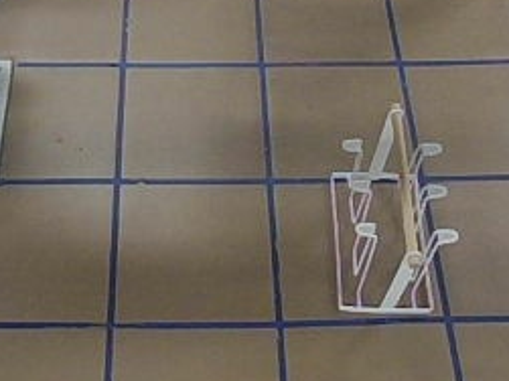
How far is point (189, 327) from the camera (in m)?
1.06
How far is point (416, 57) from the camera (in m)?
1.30
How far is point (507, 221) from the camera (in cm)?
114.2
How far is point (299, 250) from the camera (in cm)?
111.9
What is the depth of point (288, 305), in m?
1.08
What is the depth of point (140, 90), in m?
1.27
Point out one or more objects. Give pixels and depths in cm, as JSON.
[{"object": "white wire cup rack", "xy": [386, 244], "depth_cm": 111.8}]
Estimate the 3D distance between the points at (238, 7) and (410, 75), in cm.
33.4
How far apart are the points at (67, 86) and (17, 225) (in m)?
0.28
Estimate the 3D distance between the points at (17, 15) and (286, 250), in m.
0.66
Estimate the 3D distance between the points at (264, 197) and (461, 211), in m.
0.30
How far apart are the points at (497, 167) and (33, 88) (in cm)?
77.3
